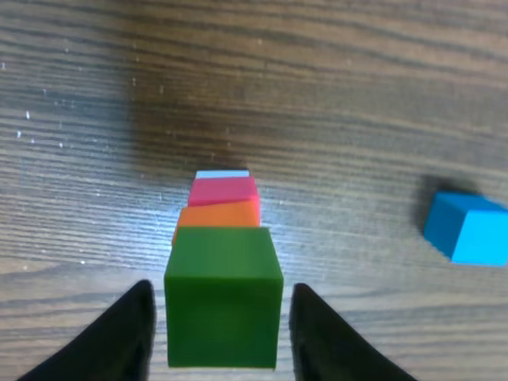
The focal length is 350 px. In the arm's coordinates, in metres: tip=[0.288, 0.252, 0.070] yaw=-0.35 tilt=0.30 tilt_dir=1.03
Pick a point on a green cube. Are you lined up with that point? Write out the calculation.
Green cube: pixel (223, 312)
Going straight down, the gripper lands at: (222, 297)
Gap right in the picture ≈ 0.001 m
Gap up in the picture ≈ 0.007 m, ignoring height (the point only appears below the landing spot because of the viewpoint)
Picture right, in the arm's axes = (cos(yaw), sin(yaw)) = (cos(-0.35), sin(-0.35)) = (0.939, -0.343)
Picture up, in the arm's axes = (-sin(yaw), cos(yaw)) = (0.343, 0.939)
Move = gap right × picture right + gap up × picture up = 0.001 × (0.939, -0.343) + 0.007 × (0.343, 0.939) = (0.003, 0.006) m
Target = tip + move = (0.288, 0.252) + (0.003, 0.006) = (0.291, 0.258) m
Distance to move = √(0.003² + 0.006²) = 0.007 m
Lined up (within 0.02 m)? 0.007 < 0.02, so yes
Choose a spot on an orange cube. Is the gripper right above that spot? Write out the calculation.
Orange cube: pixel (219, 215)
Going straight down, the gripper lands at: (222, 297)
Gap right in the picture ≈ 0.000 m
Gap up in the picture ≈ 0.018 m
Picture right, in the arm's axes = (cos(yaw), sin(yaw)) = (cos(-0.35), sin(-0.35)) = (0.939, -0.343)
Picture up, in the arm's axes = (-sin(yaw), cos(yaw)) = (0.343, 0.939)
Move = gap right × picture right + gap up × picture up = 0.000 × (0.939, -0.343) + 0.018 × (0.343, 0.939) = (0.006, 0.017) m
Target = tip + move = (0.288, 0.252) + (0.006, 0.017) = (0.294, 0.269) m
Distance to move = √(0.006² + 0.017²) = 0.018 m
Lined up (within 0.02 m)? 0.018 < 0.02, so yes
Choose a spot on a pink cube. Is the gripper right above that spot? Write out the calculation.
Pink cube: pixel (223, 191)
Going straight down, the gripper lands at: (222, 297)
Gap right in the picture ≈ 0.000 m
Gap up in the picture ≈ 0.019 m
Picture right, in the arm's axes = (cos(yaw), sin(yaw)) = (cos(-0.35), sin(-0.35)) = (0.939, -0.343)
Picture up, in the arm's axes = (-sin(yaw), cos(yaw)) = (0.343, 0.939)
Move = gap right × picture right + gap up × picture up = 0.000 × (0.939, -0.343) + 0.019 × (0.343, 0.939) = (0.007, 0.018) m
Target = tip + move = (0.288, 0.252) + (0.007, 0.018) = (0.295, 0.270) m
Distance to move = √(0.007² + 0.018²) = 0.019 m
Lined up (within 0.02 m)? 0.019 < 0.02, so yes
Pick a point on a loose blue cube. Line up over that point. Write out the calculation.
Loose blue cube: pixel (474, 227)
Going straight down, the gripper lands at: (222, 297)
Gap right in the picture ≈ 0.114 m
Gap up in the picture ≈ -0.006 m, ignoring height (the point only appears above the landing spot because of the viewpoint)
Picture right, in the arm's axes = (cos(yaw), sin(yaw)) = (cos(-0.35), sin(-0.35)) = (0.939, -0.343)
Picture up, in the arm's axes = (-sin(yaw), cos(yaw)) = (0.343, 0.939)
Move = gap right × picture right + gap up × picture up = 0.114 × (0.939, -0.343) + (-0.006) × (0.343, 0.939) = (0.105, -0.045) m
Target = tip + move = (0.288, 0.252) + (0.105, -0.045) = (0.393, 0.207) m
Distance to move = √(0.105² + (-0.045)²) = 0.114 m
Lined up before the move (within 0.02 m)? 0.114 ≥ 0.02, so no
